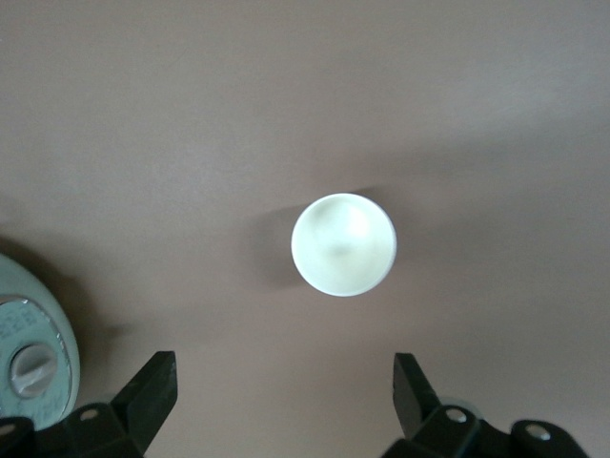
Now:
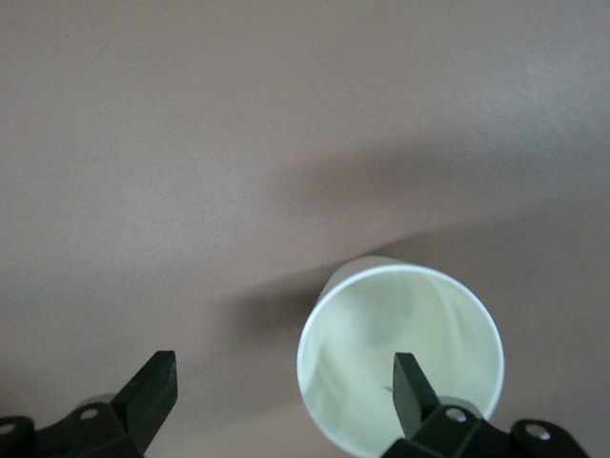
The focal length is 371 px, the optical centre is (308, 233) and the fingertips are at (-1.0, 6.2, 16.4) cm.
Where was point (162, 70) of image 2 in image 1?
[219, 73]
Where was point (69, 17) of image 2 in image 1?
[159, 34]
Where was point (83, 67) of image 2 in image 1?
[166, 67]
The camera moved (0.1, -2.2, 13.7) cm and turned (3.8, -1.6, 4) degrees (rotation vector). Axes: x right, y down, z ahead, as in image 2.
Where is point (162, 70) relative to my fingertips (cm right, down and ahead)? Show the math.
Same point in image 1: (219, 73)
Lens distortion: small
Without the rotation = (219, 73) rotated by (-3.8, 1.6, -4) degrees = (222, 108)
Disparity in x = 222 - 162 = 60 px
Pixels from centre = 222 - 308 = -86 px
Depth = (focal length * move right - pixels from centre * move ahead) / disparity = (371 * 0.1 - (-86) * 13.7) / 60 = (37.1 - (-1178.2)) / 60 = 1215.3 / 60 = 20.3 cm
Right of the camera = (x - centre x) * depth / focal length = (162 - 308) * 20.3 / 371 = -8.0 cm
Down from the camera = (y - centre y) * depth / focal length = (70 - 233) * 20.3 / 371 = -8.9 cm
From the fingertips = (right, down, depth) - fingertips = (-8.0, -8.9, 20.3) - (-1.0, 6.2, 16.4) = (-7.0, -15.1, 3.9) cm
Is that point where the fingertips would close? no
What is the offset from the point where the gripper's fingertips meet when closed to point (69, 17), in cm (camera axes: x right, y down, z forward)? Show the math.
Same point in image 1: (159, 34)
Lens distortion: small
Without the rotation = (159, 34) rotated by (-3.8, 1.6, -4) degrees = (163, 76)
Disparity in x = 163 - 69 = 94 px
Pixels from centre = 163 - 308 = -145 px
Depth = (focal length * move right - pixels from centre * move ahead) / disparity = (371 * 0.1 - (-145) * 13.7) / 94 = (37.1 - (-1986.5)) / 94 = 2023.6 / 94 = 21.5 cm
Right of the camera: about -14.0 cm
Down from the camera: about -12.6 cm
From the fingertips = (right, down, depth) - fingertips = (-14.0, -12.6, 21.5) - (-1.0, 6.2, 16.4) = (-13.0, -18.8, 5.1) cm
Is that point where the fingertips would close? no
